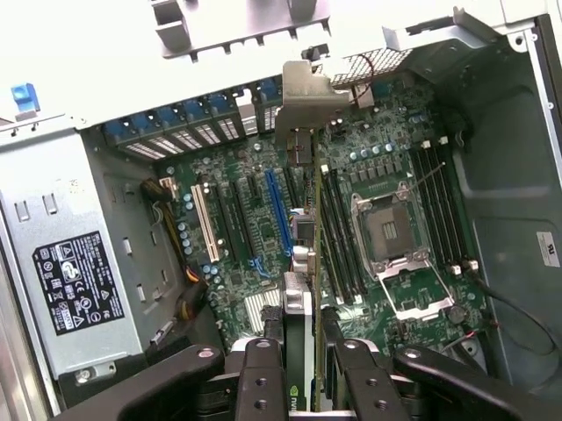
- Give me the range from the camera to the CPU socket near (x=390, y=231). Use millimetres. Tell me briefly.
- 392 mm, roughly.
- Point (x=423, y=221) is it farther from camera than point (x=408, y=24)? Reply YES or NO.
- YES.
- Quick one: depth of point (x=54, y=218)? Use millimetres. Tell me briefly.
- The depth is 241 mm.
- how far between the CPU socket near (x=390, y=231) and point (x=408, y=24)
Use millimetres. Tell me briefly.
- Best guess: 214 mm.
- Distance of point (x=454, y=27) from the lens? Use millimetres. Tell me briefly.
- Approximately 257 mm.
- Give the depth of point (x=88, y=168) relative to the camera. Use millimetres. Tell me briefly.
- It's about 241 mm away.
